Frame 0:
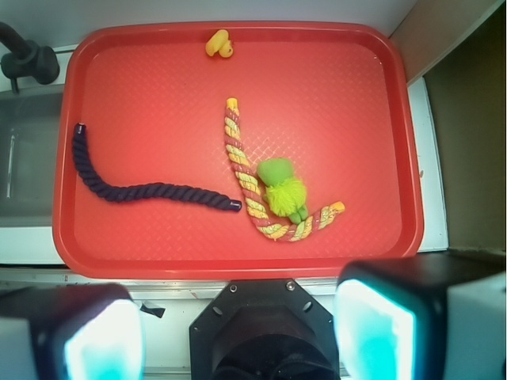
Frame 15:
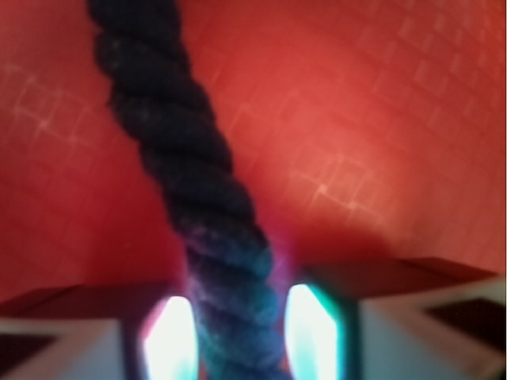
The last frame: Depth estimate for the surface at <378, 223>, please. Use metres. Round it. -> 0.06 m
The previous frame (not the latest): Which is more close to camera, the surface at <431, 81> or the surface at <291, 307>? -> the surface at <291, 307>
